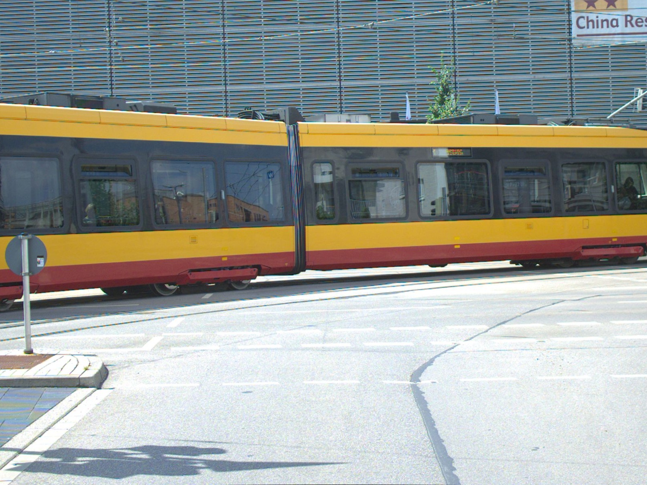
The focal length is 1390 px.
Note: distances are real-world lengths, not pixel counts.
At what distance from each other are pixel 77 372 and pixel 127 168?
610 inches

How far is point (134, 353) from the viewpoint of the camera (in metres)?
14.7

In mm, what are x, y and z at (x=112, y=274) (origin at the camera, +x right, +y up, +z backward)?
(-3584, -540, -23559)

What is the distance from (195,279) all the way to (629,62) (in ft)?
141

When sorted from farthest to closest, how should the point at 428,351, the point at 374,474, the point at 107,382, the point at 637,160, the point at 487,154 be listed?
the point at 637,160 > the point at 487,154 > the point at 428,351 > the point at 107,382 > the point at 374,474

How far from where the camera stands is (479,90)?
6438 centimetres

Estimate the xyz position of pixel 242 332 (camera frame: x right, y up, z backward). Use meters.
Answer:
(-0.99, -1.09, -16.95)

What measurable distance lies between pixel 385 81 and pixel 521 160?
33.7 metres

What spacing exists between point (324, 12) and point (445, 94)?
6.77 m

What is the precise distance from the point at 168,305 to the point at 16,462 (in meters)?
13.8

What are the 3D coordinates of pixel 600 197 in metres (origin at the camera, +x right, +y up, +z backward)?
(6.91, 1.13, -34.51)

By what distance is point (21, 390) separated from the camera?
11.6 metres

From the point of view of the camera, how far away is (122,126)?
23894mm

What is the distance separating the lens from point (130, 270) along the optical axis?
23.9 meters

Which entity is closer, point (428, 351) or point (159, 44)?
point (428, 351)

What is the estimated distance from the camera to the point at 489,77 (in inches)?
2527

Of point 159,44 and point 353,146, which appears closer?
point 353,146

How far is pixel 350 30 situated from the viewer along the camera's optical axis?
64588mm

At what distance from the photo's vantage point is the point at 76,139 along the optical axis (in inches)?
903

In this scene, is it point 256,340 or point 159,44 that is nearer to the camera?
point 256,340

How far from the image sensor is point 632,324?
1721 centimetres

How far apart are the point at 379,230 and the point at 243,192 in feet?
12.7

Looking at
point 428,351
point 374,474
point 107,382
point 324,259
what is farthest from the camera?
point 324,259
